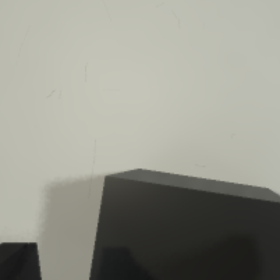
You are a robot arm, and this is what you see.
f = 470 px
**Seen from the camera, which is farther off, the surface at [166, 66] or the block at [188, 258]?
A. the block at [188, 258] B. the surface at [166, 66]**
B. the surface at [166, 66]

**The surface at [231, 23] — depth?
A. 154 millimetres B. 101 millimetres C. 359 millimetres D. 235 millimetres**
D. 235 millimetres

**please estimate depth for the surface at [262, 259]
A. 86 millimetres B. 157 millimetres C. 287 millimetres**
B. 157 millimetres

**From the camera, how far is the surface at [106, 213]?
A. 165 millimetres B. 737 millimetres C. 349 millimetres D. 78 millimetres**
A. 165 millimetres

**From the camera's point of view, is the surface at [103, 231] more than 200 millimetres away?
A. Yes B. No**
B. No

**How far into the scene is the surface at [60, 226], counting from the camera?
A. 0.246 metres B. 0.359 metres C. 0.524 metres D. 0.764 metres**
A. 0.246 metres

